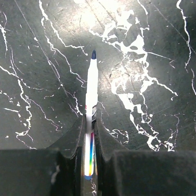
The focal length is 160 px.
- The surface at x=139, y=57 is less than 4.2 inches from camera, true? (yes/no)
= No.
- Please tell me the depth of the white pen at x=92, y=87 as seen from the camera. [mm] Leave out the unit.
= 132
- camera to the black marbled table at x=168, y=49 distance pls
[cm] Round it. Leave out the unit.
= 19
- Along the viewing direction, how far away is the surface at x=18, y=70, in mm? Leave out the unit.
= 184
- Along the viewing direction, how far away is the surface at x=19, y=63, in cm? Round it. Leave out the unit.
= 18
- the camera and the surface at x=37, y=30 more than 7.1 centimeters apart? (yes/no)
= Yes.
